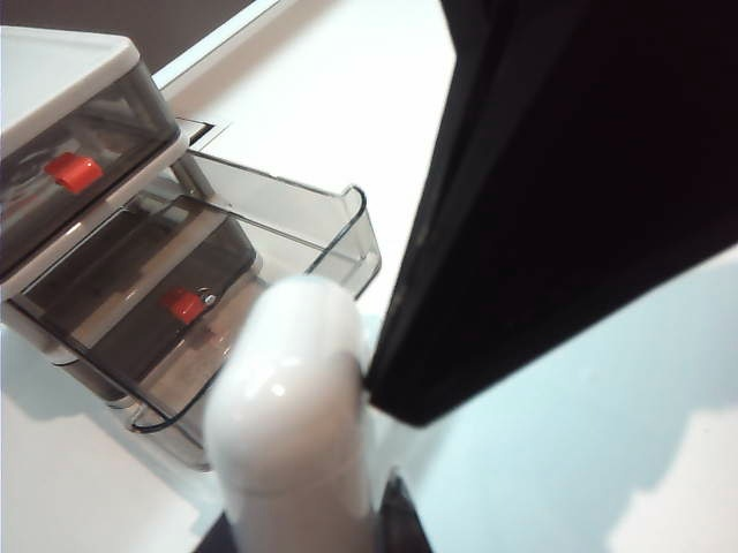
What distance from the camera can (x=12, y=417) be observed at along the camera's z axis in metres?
0.324

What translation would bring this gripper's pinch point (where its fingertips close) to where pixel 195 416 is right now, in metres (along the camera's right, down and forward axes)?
(-0.054, 0.010, 0.085)

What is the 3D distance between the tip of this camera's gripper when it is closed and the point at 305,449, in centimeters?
3.6

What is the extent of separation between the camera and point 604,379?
0.807 feet

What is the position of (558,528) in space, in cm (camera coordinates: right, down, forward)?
(7.2, 10.0, 21.0)

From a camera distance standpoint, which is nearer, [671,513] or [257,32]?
[671,513]

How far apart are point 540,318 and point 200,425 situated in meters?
0.150

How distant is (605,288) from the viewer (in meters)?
0.068

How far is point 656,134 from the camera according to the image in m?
0.061

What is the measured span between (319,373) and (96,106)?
0.234 m

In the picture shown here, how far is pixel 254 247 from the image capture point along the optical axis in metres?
0.376

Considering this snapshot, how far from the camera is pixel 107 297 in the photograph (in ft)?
0.935

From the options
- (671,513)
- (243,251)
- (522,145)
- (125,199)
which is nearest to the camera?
(522,145)

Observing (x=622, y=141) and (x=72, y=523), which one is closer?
(x=622, y=141)

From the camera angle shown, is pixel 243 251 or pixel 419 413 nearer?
pixel 419 413

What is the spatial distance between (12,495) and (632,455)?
318 millimetres

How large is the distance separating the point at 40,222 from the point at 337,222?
5.30 inches

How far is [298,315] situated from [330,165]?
354mm

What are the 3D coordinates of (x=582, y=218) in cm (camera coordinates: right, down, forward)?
(2.5, -0.7, 6.6)

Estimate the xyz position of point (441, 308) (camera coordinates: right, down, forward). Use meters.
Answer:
(0.009, 0.004, 0.072)

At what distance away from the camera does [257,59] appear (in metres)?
0.590

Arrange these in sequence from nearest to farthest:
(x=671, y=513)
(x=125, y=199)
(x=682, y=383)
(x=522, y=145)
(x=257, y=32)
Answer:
1. (x=522, y=145)
2. (x=671, y=513)
3. (x=682, y=383)
4. (x=125, y=199)
5. (x=257, y=32)

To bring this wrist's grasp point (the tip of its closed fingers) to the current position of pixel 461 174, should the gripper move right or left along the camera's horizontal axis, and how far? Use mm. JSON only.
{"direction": "right", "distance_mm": 20}

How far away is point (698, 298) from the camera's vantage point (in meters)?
0.261

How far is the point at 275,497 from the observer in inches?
2.53

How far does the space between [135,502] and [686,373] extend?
0.272 metres

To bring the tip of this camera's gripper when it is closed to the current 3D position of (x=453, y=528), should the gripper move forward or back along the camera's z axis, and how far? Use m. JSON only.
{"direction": "forward", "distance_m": 0.125}
